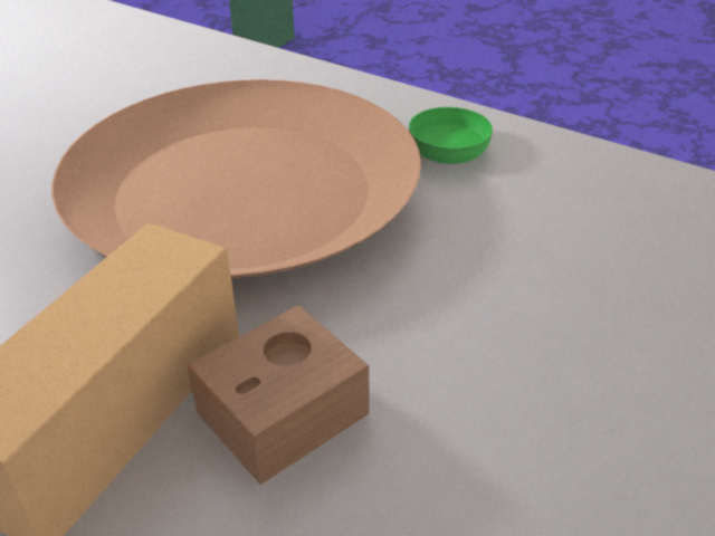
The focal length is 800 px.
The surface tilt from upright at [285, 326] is 88°.
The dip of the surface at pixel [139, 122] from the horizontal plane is 36°.
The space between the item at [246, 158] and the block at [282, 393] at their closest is 0.05 m.
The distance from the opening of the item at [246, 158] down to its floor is 0.03 m.
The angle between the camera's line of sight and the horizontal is 39°.
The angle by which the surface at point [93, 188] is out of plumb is 60°.
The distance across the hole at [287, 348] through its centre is 0.03 m.
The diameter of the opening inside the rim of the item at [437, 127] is 0.07 m.
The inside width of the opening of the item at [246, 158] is 0.27 m.
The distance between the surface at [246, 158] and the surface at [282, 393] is 0.30 m.
